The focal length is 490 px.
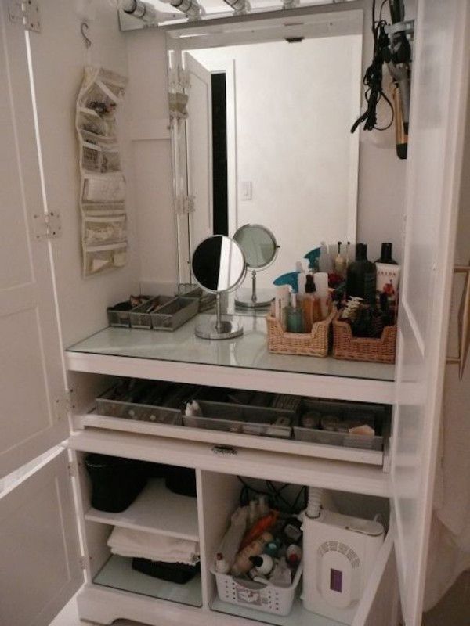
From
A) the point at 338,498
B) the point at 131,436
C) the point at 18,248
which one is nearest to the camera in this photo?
the point at 18,248

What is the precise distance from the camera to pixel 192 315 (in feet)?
5.75

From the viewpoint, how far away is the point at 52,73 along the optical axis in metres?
1.33

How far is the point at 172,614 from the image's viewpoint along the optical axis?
154 cm

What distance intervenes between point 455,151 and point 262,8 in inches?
48.7

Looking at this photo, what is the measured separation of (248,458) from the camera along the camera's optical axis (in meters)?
1.35

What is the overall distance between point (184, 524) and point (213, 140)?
129cm

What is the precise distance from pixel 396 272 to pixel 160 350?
0.71 metres

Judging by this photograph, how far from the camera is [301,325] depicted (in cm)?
137

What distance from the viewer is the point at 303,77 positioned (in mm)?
1595

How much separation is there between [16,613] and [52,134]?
1307mm

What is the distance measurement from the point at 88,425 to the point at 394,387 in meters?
0.91

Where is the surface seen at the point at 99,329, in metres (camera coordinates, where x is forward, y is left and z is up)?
(1.63, 0.45, -0.06)

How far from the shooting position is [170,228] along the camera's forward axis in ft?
6.04

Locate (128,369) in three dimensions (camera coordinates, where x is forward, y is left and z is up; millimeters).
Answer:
(1389, 300, -160)

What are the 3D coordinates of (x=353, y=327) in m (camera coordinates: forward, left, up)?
(1.30, -0.31, -0.04)

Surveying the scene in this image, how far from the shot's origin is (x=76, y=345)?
4.90 feet

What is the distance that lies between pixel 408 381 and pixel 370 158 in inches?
35.5

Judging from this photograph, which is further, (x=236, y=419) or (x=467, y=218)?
(x=236, y=419)

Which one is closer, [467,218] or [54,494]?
[467,218]

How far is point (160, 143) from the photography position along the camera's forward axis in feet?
5.83

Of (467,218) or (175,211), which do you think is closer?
(467,218)

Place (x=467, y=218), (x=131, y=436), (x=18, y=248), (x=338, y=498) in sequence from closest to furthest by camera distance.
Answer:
(x=467, y=218) → (x=18, y=248) → (x=131, y=436) → (x=338, y=498)
